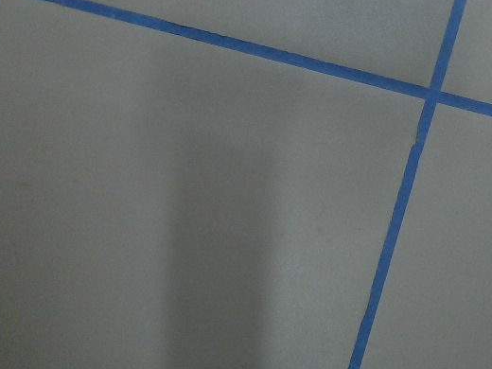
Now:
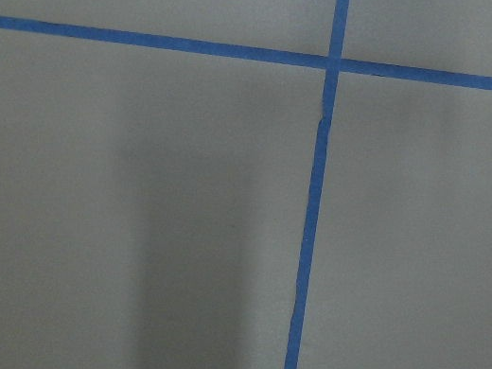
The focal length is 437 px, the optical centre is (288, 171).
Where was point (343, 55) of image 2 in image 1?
[444, 89]
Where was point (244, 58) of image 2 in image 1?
[352, 80]
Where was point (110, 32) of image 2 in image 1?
[232, 41]
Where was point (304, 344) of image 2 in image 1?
[370, 345]
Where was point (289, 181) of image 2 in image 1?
[377, 196]
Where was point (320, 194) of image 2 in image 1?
[404, 212]
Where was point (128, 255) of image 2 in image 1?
[221, 244]
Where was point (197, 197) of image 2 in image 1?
[291, 200]
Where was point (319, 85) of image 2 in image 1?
[417, 113]
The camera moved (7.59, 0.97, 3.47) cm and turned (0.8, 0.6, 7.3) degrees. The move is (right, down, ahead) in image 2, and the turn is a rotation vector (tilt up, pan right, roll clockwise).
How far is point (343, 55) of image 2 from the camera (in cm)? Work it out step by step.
Match in image 1: (444, 89)
Lens distortion: small
Corrected for the turn = (444, 89) rotated by (-0.8, -0.6, -7.3) degrees = (427, 77)
Disparity in x = 427 - 343 = 84 px
Pixels from centre = 427 - 288 = 139 px
Depth = (focal length · move right - pixels from centre · move ahead) / disparity = (437 · 7.59 - 139 · 3.47) / 84 = (3316.83 - 482.33) / 84 = 2834.5 / 84 = 33.7 cm
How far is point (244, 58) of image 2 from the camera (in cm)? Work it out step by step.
Match in image 1: (352, 80)
Lens distortion: small
Corrected for the turn = (352, 80) rotated by (-0.8, -0.6, -7.3) degrees = (336, 79)
Disparity in x = 336 - 244 = 92 px
Pixels from centre = 336 - 288 = 48 px
Depth = (focal length · move right - pixels from centre · move ahead) / disparity = (437 · 7.59 - 48 · 3.47) / 92 = (3316.83 - 166.56) / 92 = 3150.27 / 92 = 34.2 cm
